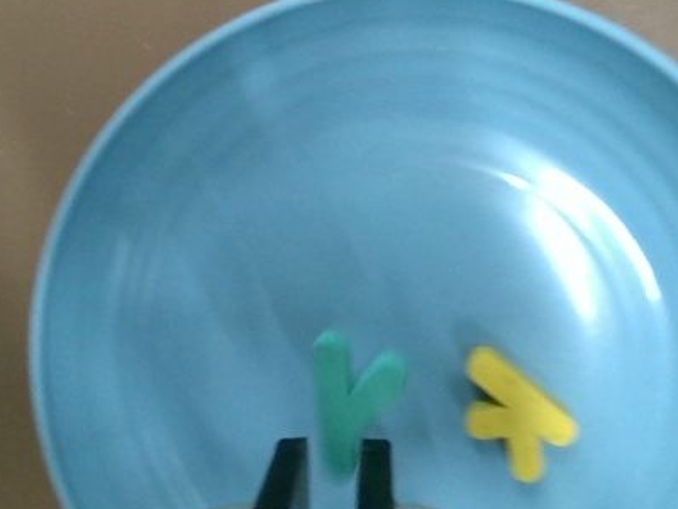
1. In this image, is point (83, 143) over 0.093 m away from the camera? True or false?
True
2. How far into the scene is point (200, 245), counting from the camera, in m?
Roughly 0.182 m
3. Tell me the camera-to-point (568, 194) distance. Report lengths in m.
Roughly 0.162 m
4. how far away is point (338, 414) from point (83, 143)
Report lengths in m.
Roughly 0.108 m
